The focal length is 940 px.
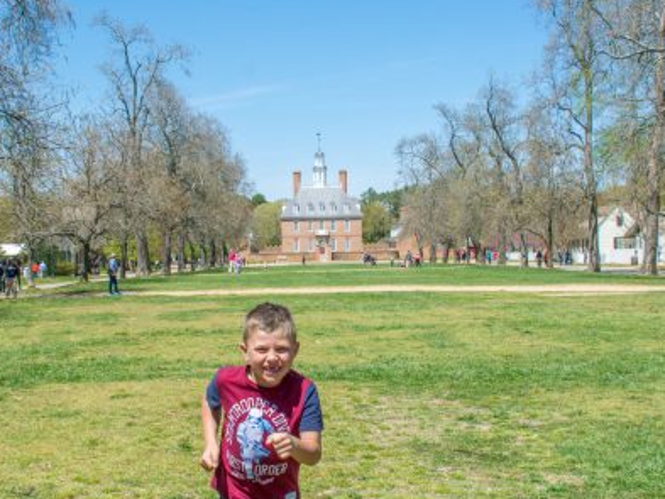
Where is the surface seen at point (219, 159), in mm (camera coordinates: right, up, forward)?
(-8942, 7024, 74233)

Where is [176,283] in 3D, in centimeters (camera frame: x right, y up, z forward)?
(-805, -177, 4842)

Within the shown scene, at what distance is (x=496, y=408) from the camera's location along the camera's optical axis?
31.3 ft

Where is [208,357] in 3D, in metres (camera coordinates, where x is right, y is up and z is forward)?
(-1.87, -1.64, 14.12)

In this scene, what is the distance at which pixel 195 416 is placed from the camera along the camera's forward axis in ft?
30.4

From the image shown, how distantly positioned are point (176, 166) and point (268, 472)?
6121 cm

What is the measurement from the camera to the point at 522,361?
42.9ft

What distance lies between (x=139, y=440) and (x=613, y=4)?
123 feet

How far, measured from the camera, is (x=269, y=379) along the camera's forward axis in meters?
3.62

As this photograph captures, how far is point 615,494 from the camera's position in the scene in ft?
19.9

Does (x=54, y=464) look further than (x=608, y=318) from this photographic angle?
No

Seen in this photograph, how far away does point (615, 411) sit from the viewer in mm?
9093

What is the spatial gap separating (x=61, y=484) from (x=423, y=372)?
21.0 ft

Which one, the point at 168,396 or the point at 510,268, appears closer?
the point at 168,396

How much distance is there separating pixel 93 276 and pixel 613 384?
69.0 meters

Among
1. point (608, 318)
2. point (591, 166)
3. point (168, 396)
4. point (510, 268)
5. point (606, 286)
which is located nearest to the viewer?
point (168, 396)

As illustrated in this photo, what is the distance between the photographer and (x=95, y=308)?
28.1 m

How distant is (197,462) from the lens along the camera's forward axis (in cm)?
724

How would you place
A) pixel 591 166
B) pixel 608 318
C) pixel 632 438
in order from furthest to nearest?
pixel 591 166 > pixel 608 318 > pixel 632 438

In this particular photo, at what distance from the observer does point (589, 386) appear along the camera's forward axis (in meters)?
10.7

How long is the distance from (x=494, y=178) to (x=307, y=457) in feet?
237

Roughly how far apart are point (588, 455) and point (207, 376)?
20.0 ft

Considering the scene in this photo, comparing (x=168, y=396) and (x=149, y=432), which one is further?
(x=168, y=396)
